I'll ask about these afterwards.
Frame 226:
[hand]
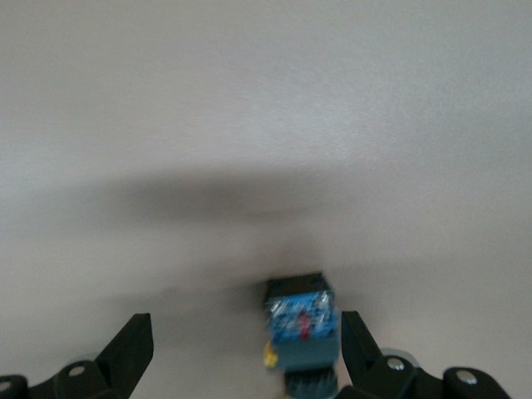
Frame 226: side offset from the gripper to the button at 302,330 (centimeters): right by 2.7
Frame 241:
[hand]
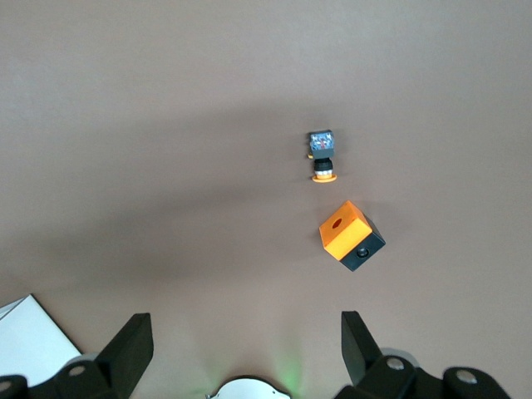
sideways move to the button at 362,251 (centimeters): right by 16.1
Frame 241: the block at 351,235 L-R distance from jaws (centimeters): right by 13.9
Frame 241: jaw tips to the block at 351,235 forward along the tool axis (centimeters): 31.9
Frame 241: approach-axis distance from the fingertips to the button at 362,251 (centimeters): 32.7
